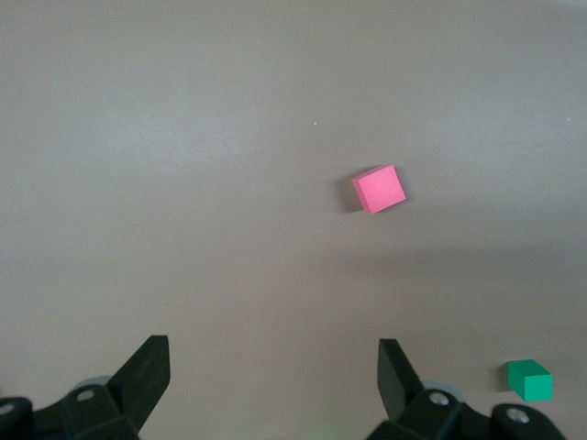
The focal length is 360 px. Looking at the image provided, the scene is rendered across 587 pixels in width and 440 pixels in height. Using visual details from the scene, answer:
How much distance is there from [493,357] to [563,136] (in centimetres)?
42.1

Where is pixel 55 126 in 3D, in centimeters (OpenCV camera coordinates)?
(-40.8, -16.6, 59.6)

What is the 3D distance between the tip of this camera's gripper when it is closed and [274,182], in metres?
0.472

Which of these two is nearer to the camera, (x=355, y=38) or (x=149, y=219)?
(x=355, y=38)

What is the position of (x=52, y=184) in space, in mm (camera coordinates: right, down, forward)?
(-423, -68, 612)

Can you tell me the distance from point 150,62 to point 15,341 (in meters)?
0.566

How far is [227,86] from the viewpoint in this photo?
0.590 metres

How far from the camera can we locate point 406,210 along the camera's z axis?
626 mm

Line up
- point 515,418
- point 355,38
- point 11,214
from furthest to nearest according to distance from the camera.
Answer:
point 11,214 → point 355,38 → point 515,418

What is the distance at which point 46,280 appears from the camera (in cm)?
63.9

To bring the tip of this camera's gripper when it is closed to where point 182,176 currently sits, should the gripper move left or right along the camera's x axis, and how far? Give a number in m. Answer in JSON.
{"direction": "left", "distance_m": 0.185}

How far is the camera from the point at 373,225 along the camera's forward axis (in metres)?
0.629

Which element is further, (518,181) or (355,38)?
(518,181)

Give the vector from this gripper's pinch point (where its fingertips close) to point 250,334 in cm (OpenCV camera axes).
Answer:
(-7.4, 14.2, 49.5)

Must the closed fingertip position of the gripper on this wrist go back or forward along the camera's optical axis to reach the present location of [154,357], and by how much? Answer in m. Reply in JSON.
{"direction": "back", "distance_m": 0.028}

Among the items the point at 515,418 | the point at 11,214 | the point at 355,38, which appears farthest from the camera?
the point at 11,214

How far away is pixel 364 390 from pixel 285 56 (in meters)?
0.623

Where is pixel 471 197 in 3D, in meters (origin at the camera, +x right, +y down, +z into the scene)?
(0.309, -0.047, 0.624)

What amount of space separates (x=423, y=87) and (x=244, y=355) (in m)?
0.573

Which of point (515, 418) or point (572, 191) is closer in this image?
point (515, 418)

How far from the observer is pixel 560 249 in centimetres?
64.0

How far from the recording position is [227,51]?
1.908 feet

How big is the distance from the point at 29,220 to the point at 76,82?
25.4cm

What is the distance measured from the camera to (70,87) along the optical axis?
0.587 metres

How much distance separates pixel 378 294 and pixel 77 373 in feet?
1.921

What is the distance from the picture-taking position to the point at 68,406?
4.03 inches

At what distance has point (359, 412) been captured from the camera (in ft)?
2.251
